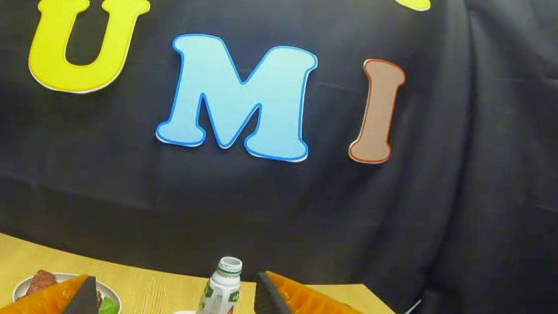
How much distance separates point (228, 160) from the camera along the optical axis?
28.03 inches

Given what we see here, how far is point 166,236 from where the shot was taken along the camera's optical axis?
70.0 centimetres

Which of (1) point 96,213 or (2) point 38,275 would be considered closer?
(2) point 38,275

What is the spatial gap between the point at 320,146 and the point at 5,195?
0.786 m

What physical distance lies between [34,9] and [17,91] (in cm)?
25.1

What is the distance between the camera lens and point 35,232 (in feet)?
2.045

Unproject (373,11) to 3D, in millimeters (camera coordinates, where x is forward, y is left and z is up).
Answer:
(763, -275, 422)

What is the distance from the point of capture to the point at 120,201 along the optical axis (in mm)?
666

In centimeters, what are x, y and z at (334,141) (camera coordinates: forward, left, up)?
(76.5, -13.2, 4.0)

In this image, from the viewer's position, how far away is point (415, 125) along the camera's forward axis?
0.816m

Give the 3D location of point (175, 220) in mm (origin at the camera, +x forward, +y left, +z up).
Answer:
(700, 228, -167)

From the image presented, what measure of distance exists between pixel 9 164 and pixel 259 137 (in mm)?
610

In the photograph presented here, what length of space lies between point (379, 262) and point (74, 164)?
0.834m

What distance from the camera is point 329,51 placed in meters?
0.742

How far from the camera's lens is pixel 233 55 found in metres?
0.691

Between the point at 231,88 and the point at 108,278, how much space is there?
1.831 feet

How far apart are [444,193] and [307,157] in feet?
1.487

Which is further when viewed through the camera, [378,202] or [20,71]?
[378,202]

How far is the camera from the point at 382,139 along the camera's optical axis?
796 mm

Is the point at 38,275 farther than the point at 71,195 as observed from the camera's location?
No

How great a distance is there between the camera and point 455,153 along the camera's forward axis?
859 mm
